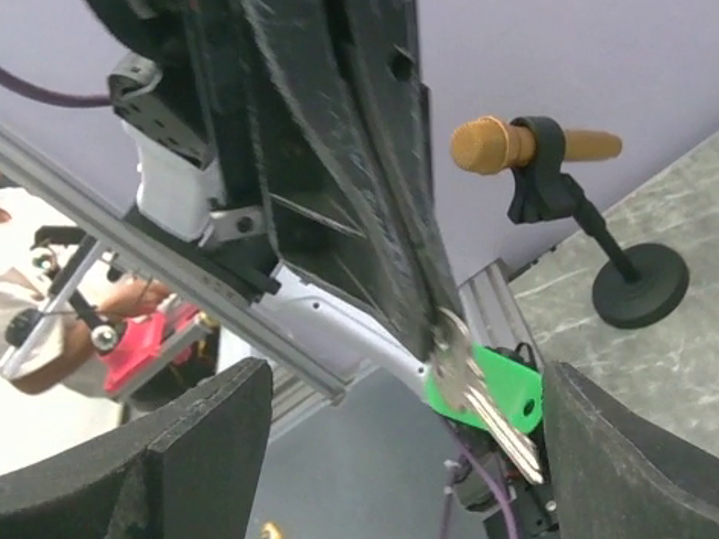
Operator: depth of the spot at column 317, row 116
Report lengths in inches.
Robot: Looks like 7.2 in.
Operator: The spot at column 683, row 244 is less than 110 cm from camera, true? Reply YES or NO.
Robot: YES
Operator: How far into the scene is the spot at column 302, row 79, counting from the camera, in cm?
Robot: Close to 18.4 cm.
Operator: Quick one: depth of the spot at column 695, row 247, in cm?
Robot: The camera is 69.8 cm from the spot at column 695, row 247.
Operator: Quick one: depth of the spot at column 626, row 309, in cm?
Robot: I'd say 69.5 cm.
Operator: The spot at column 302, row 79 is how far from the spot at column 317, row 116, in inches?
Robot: Estimated: 0.4 in.
